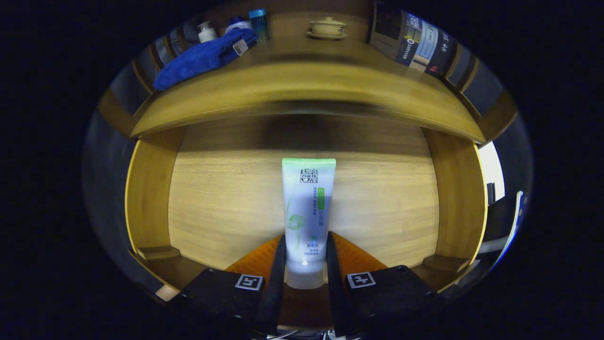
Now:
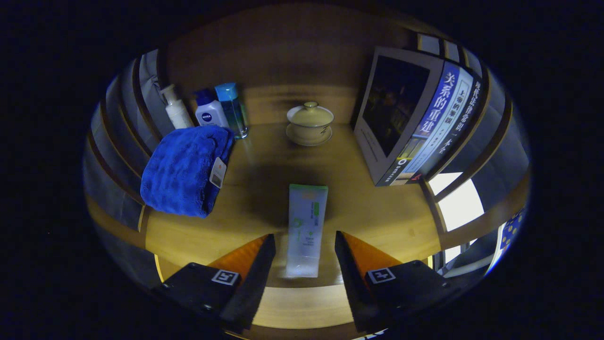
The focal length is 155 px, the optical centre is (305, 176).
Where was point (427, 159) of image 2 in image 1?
[434, 50]
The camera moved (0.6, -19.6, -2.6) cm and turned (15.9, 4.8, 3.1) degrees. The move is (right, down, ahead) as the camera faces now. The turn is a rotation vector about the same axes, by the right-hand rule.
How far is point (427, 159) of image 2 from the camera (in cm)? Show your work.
Match in image 1: (434, 50)
Lens distortion: too large to triangulate
Depth: about 18.3 cm
